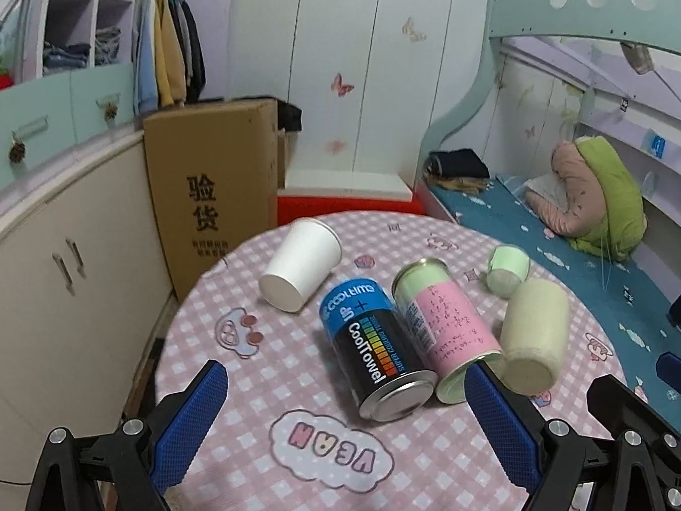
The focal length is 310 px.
To make the cream cup at <535, 336>'s bounding box enclose the blue-black can at <373, 350> as well, do you extend it on the left or right side?
left

Suppose you list the objects from nearest to farthest relative to the camera. Is the small green cup at <508, 271> listed later than the cream cup at <535, 336>?
yes

If a robot cleared objects in order of distance from the camera, farthest first, would the small green cup at <508, 271> be cleared before the blue-black can at <373, 350>?
yes

